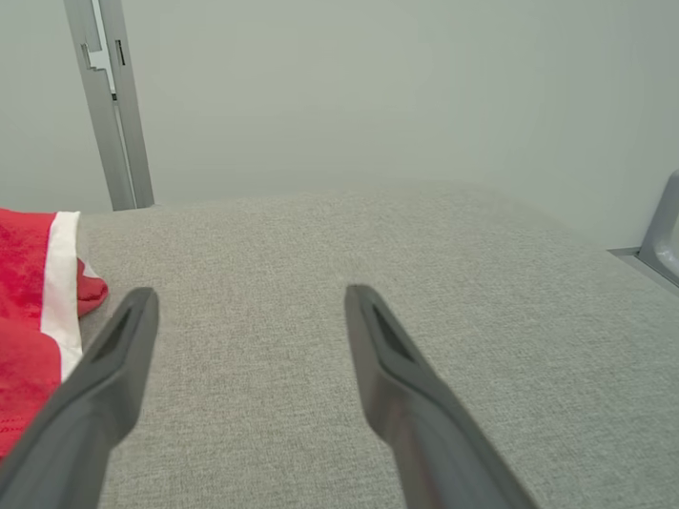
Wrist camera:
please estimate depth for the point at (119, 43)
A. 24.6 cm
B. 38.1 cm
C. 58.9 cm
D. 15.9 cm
C.
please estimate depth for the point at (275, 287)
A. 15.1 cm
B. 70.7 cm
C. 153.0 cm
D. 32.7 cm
D.
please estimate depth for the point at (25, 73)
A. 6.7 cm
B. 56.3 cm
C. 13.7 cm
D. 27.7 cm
B.
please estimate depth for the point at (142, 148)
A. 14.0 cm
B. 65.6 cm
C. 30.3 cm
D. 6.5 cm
B.
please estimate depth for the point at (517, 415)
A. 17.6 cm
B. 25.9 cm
B.
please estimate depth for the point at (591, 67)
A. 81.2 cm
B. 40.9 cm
A.
